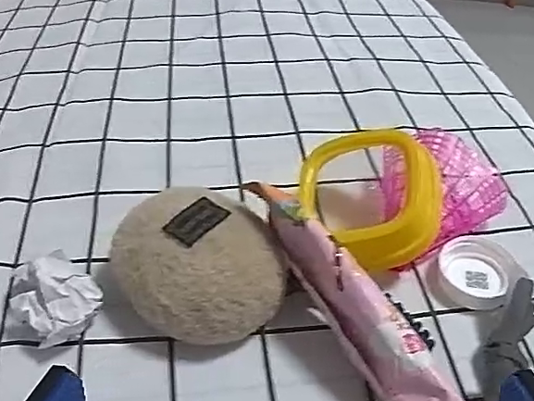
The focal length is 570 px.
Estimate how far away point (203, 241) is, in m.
0.220
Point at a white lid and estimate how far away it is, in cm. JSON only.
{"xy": [475, 274], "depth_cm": 26.9}
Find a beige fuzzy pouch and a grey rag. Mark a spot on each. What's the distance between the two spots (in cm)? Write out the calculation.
Beige fuzzy pouch: pixel (200, 279), depth ≈ 21.3 cm
Grey rag: pixel (505, 346), depth ≈ 22.1 cm
Offset in the image plane ≈ 12.7 cm
Depth offset = 22.1 - 21.3 = 0.8 cm
Straight-line distance = √(offset in the image plane² + depth offset²) = √(12.7² + 0.8²) = 12.7 cm
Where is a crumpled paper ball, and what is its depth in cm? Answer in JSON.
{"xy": [52, 297], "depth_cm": 21.5}
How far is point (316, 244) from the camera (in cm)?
21.6
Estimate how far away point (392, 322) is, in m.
0.201
